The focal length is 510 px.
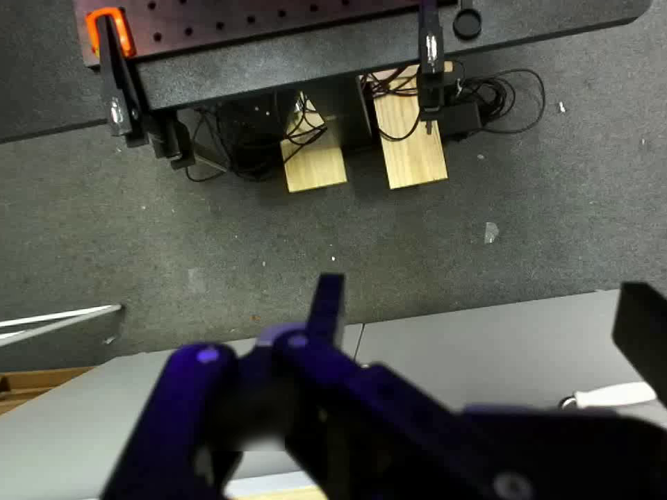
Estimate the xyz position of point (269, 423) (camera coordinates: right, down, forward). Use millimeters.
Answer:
(-14, 39, 117)

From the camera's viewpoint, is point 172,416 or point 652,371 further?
point 652,371

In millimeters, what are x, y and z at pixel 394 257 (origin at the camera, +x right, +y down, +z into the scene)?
(109, 14, 902)

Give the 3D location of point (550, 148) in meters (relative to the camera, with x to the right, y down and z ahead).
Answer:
(0.379, -0.178, 0.863)

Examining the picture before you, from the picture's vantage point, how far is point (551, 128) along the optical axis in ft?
2.831

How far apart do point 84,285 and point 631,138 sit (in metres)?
1.016

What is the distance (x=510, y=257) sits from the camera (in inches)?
34.39

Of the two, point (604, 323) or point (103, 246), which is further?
point (103, 246)

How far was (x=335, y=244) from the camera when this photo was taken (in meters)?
0.918

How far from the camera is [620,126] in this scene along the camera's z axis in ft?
2.777

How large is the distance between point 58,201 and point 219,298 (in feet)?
1.168

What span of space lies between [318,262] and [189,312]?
25.4cm

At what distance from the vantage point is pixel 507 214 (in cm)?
87.4

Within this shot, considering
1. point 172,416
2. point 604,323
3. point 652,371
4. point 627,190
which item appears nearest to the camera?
point 172,416

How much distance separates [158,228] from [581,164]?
0.766 metres

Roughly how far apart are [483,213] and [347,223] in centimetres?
24.1

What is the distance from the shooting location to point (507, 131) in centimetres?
87.4

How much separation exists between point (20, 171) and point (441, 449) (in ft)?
3.669

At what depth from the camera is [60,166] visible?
0.991 m

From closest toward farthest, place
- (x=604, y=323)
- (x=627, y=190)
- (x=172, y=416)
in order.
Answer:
(x=172, y=416) → (x=604, y=323) → (x=627, y=190)

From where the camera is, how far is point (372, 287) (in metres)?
0.908

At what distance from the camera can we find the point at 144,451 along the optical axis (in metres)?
0.085
